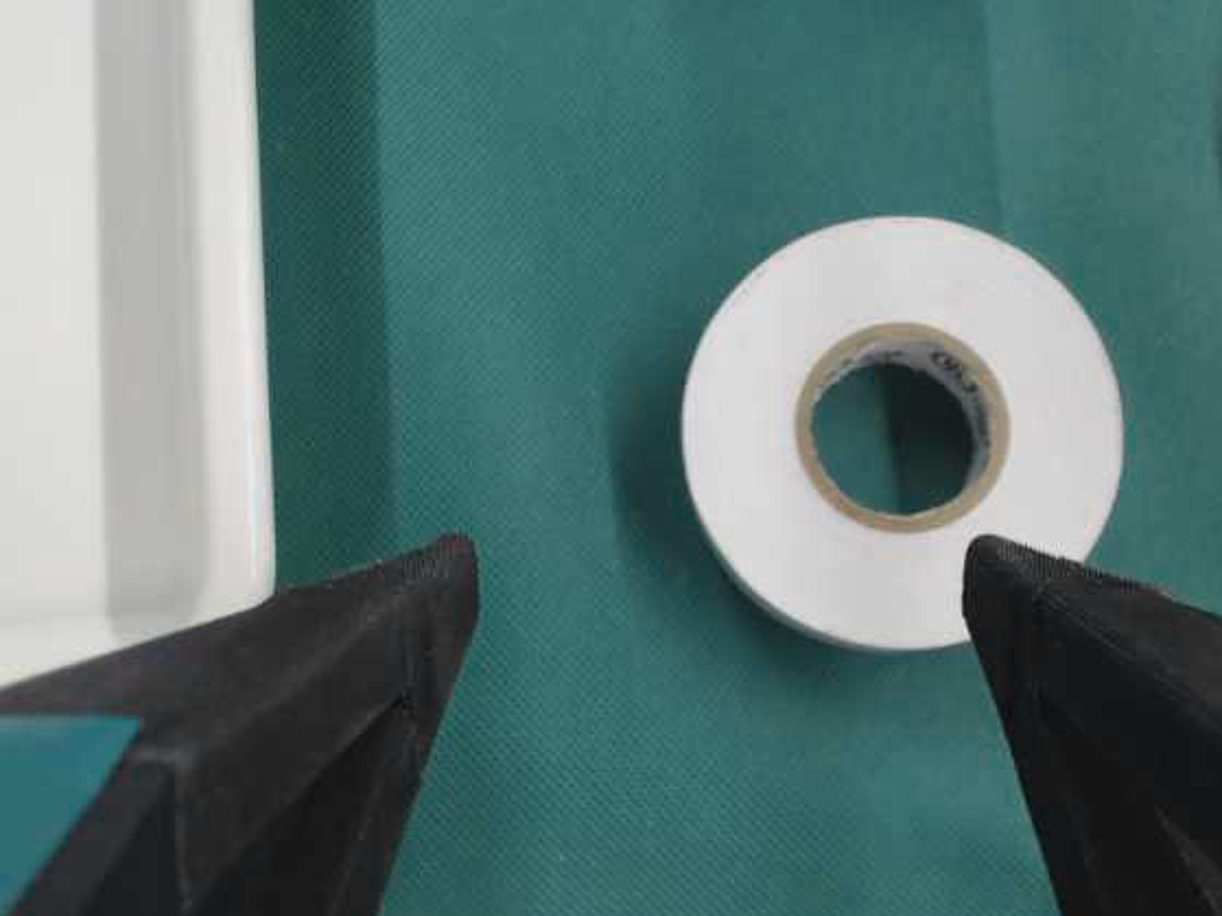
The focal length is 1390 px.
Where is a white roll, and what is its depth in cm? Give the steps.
Position in the image: (934, 296)
Edge pixels: (719, 552), (1074, 302)
Size in the image = √((1074 − 719)² + (552 − 302)²) = 434 px
Real size ≈ 7.6 cm
Distance from the camera = focal length × real size ÷ size in the image = 1390 × 7.6 ÷ 434 = 24.3 cm
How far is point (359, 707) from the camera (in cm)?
13.0
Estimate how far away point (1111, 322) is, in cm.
25.9
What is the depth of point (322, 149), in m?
0.261
